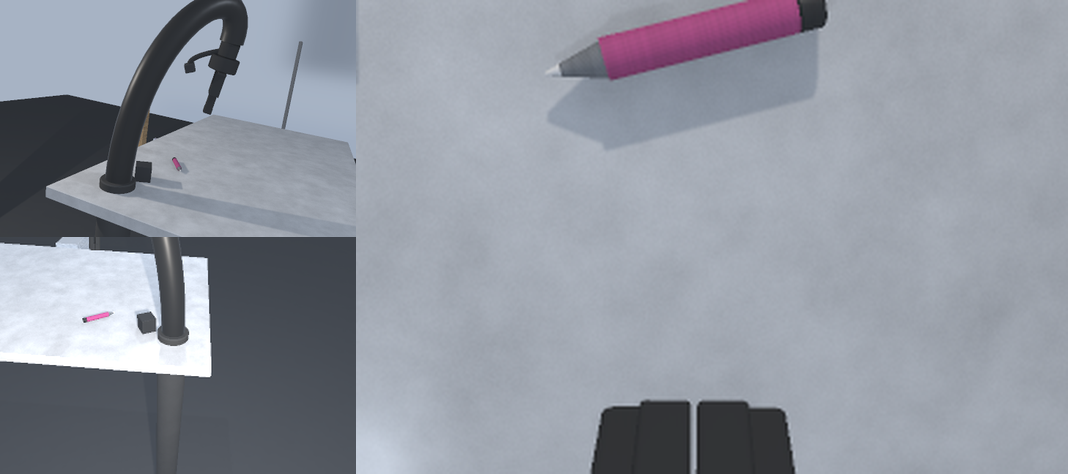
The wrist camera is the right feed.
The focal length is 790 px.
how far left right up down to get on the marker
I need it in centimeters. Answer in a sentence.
Adjust 0.1 cm right and 3.5 cm up.
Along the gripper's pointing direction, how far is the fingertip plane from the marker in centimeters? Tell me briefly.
Roughly 18.1 cm.
